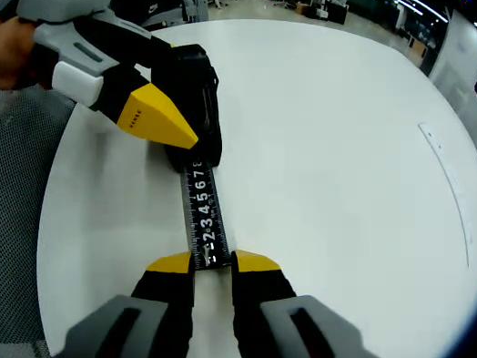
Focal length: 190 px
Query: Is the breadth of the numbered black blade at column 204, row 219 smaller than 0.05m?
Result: yes
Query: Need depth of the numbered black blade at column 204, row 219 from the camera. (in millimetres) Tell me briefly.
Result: Measured from the camera, the numbered black blade at column 204, row 219 is 123mm away.
